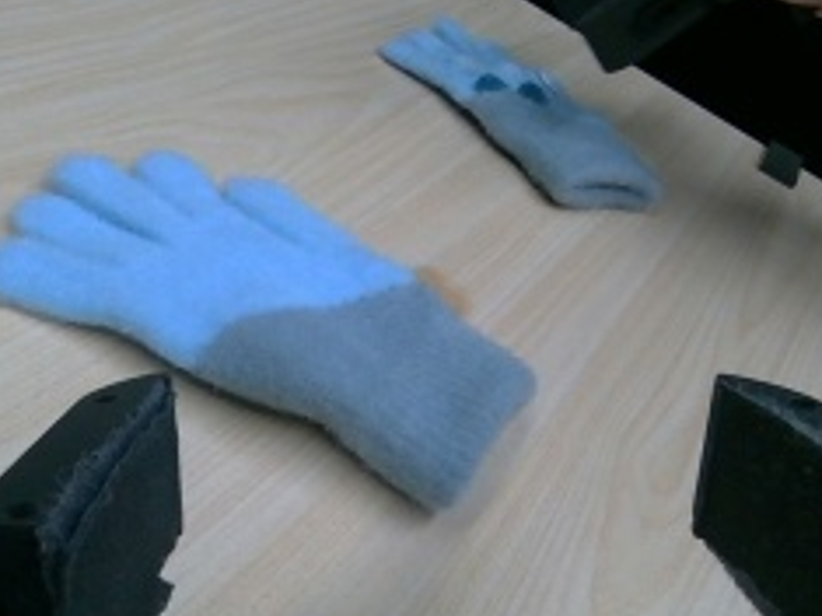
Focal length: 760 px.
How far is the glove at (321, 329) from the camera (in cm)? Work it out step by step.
Physical span ≈ 13.0 cm
Opposite edges: (40, 195), (507, 419)
Apparent span = √((507 - 40)² + (419 - 195)²) = 518 px
Depth = focal length · physical span / apparent span = 760 · 13.0 / 518 = 19.1 cm
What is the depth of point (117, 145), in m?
0.23
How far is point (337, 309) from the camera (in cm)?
19.1
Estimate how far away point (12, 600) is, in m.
0.07
